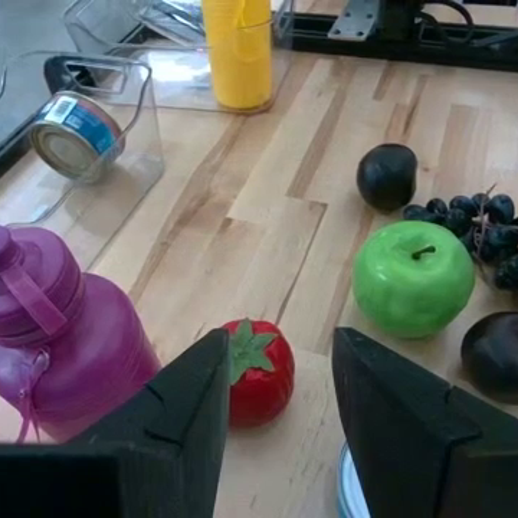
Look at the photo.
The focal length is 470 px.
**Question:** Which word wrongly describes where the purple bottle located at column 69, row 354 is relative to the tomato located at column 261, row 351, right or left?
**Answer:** right

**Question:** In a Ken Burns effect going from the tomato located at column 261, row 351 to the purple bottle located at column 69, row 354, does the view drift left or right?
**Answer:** left

